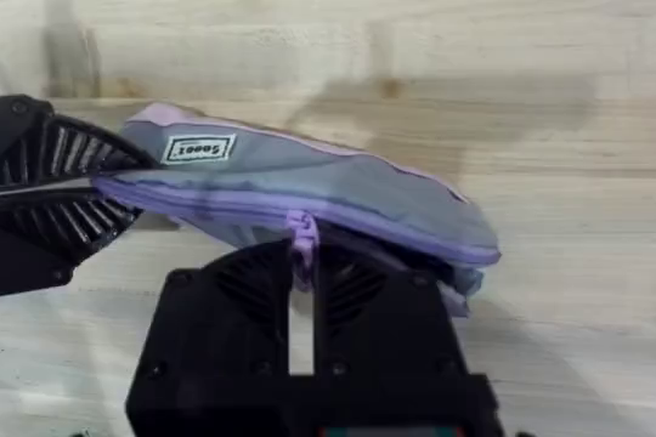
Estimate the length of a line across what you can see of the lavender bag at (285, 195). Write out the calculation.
Physical size ≈ 17.4 cm
Edges: (160, 162), (499, 251)
Size in the image = √((499 − 160)² + (251 − 162)²) = 350 px
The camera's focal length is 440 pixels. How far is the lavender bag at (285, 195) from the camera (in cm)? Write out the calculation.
Depth = focal length × physical size ÷ size in the image = 440 × 17.4 ÷ 350 = 21.9 cm
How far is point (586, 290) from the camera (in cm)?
27.9
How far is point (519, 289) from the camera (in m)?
0.285
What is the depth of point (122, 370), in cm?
33.9
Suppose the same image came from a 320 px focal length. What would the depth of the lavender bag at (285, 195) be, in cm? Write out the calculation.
Depth = focal length × physical size ÷ size in the image = 320 × 17.4 ÷ 350 = 15.9 cm
